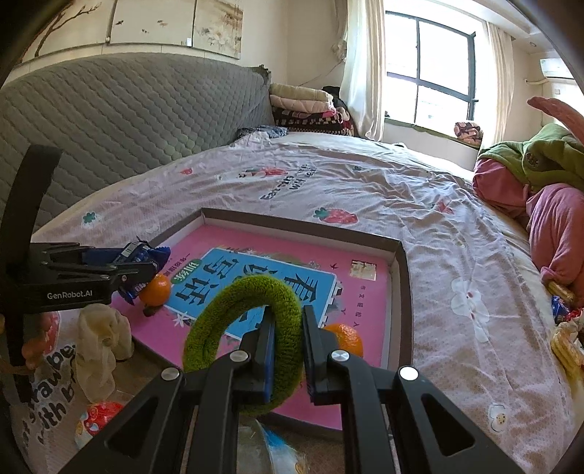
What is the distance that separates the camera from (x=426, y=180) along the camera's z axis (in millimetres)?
586

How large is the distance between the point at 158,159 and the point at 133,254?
809mm

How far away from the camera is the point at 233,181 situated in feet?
1.63

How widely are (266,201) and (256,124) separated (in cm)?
129.1

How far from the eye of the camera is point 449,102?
6.646 ft

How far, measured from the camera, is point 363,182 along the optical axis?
535mm

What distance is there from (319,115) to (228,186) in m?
1.50

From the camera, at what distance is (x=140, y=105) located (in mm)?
586

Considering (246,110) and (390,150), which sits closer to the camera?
(390,150)

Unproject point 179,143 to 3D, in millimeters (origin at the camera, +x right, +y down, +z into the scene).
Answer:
(-501, -509, 836)

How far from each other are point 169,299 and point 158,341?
0.06 meters

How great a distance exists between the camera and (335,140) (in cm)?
125.5

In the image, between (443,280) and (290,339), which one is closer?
(290,339)

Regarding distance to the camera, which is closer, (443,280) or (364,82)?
(443,280)

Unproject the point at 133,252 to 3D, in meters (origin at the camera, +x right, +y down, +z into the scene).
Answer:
(-0.146, -0.003, 0.172)

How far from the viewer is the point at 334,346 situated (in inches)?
3.36

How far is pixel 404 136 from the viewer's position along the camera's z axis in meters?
2.15
